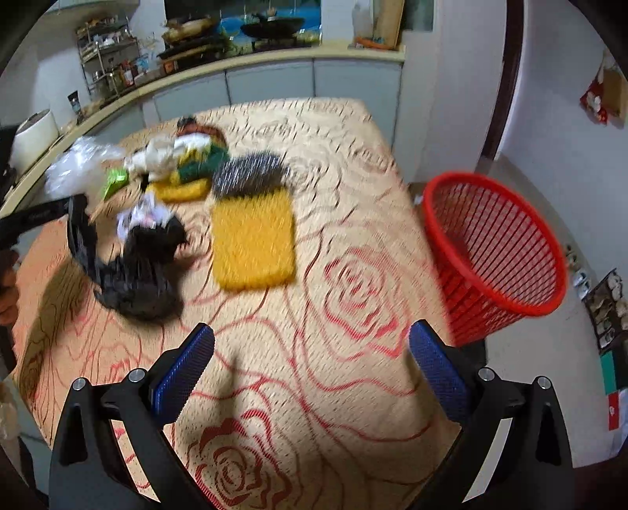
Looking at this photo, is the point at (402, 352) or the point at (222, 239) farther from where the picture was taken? the point at (222, 239)
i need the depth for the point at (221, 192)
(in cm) roughly 18.8 centimetres
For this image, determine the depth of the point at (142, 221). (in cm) roughly 17.1 centimetres
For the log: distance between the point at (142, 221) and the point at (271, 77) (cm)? roughly 93.0 centimetres
